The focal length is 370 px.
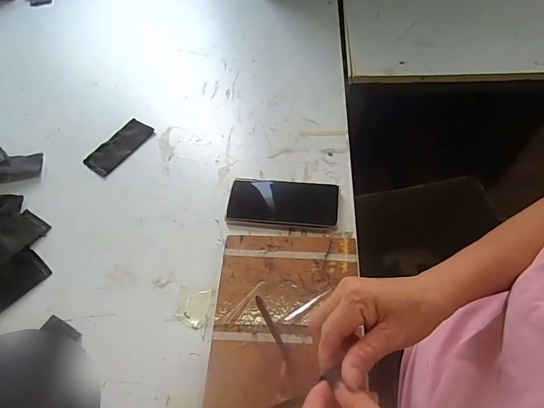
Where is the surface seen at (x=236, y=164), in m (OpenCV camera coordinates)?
(-0.056, -0.065, 0.595)

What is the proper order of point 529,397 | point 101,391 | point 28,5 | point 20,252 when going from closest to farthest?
point 529,397 < point 101,391 < point 20,252 < point 28,5

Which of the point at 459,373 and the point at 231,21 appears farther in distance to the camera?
the point at 231,21

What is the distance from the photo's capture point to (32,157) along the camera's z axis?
63.1 centimetres

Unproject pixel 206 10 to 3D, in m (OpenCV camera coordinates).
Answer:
(-0.142, -0.424, 0.809)

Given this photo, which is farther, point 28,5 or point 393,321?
point 28,5

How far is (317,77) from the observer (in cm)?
68.7

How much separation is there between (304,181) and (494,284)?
311 millimetres

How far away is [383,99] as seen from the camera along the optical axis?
3.260 ft

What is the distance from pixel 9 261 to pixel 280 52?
0.576m

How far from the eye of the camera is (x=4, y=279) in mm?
505

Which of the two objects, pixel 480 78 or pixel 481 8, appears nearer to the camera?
pixel 480 78

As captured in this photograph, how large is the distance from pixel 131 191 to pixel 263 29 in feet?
1.440

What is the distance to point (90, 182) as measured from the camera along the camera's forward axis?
59.7 centimetres

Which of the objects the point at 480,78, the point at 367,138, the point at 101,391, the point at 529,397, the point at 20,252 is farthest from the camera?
the point at 367,138

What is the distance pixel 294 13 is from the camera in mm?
799

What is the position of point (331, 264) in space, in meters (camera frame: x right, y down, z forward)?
(0.079, 0.080, 0.484)

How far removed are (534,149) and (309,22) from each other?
66.4 cm

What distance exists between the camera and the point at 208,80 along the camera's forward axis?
70.3 centimetres

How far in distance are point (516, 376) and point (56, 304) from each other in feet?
1.698

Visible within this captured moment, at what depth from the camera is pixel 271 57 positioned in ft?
2.375

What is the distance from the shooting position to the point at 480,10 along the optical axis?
802 mm

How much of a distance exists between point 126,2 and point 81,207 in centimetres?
55.4
